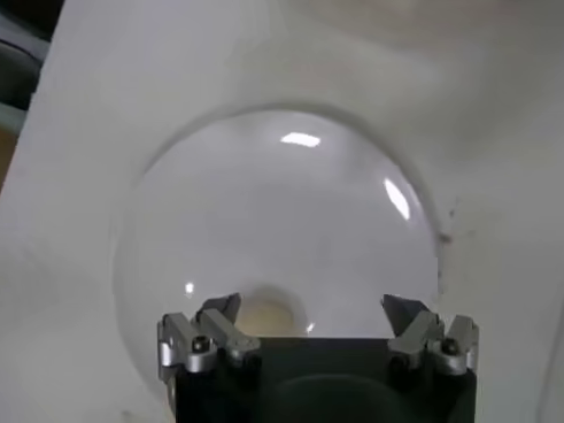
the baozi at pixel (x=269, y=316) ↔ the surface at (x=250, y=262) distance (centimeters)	6
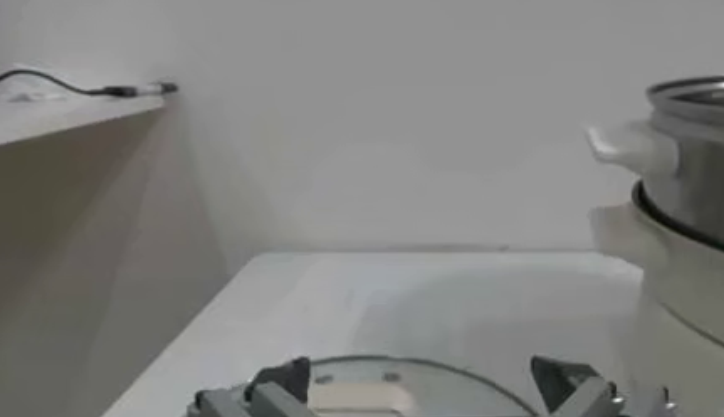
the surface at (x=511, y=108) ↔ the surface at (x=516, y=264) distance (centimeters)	18
